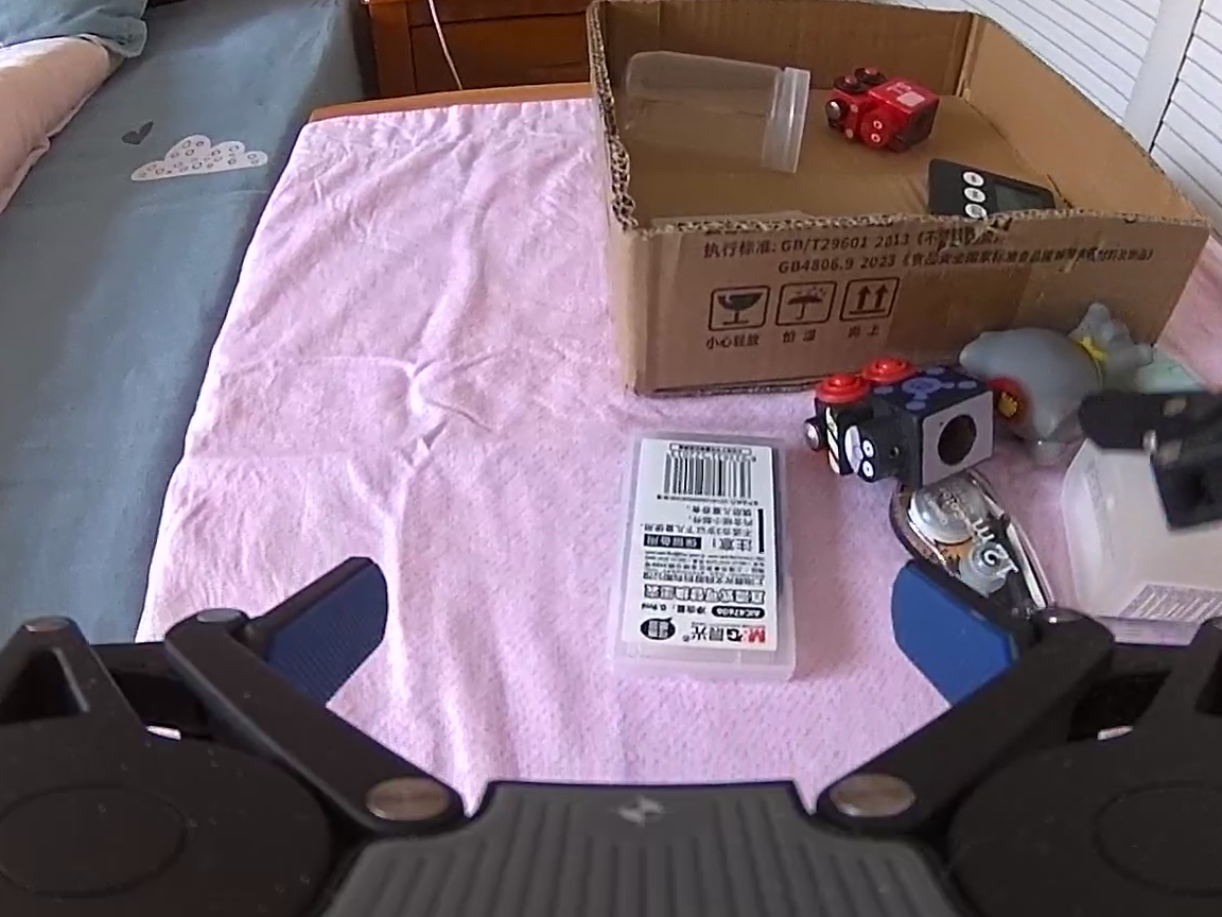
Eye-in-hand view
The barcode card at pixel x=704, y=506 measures 4.7cm across.
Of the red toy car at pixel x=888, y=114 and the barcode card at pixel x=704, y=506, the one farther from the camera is the red toy car.
